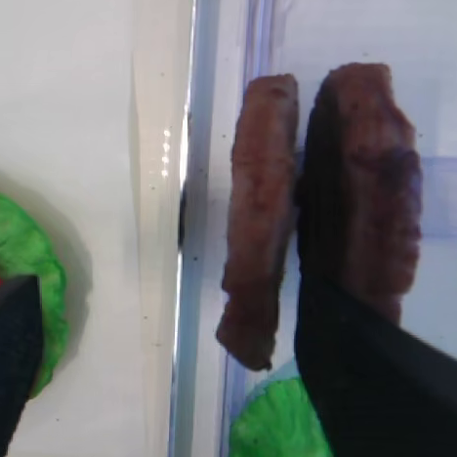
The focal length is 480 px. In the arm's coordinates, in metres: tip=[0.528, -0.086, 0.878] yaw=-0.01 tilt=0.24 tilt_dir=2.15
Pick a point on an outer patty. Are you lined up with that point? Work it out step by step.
Outer patty: at (367, 164)
Going straight down, the gripper lands at: (194, 228)
Error right in the picture ≈ 0.046 m
Error up in the picture ≈ 0.037 m
Picture right, in the arm's axes = (cos(yaw), sin(yaw)) = (cos(-0.01), sin(-0.01)) = (1.000, -0.010)
Picture up, in the arm's axes = (-sin(yaw), cos(yaw)) = (0.010, 1.000)
Move = error right * picture right + error up * picture up = 0.046 * (1.000, -0.010) + 0.037 * (0.010, 1.000) = (0.046, 0.037) m
Target = tip + move = (0.528, -0.086) + (0.046, 0.037) = (0.574, -0.049) m
Length of the move = sqrt(0.046^2 + 0.037^2) = 0.059 m
Lined up (within 0.02 m)? 0.059 >= 0.02, so no
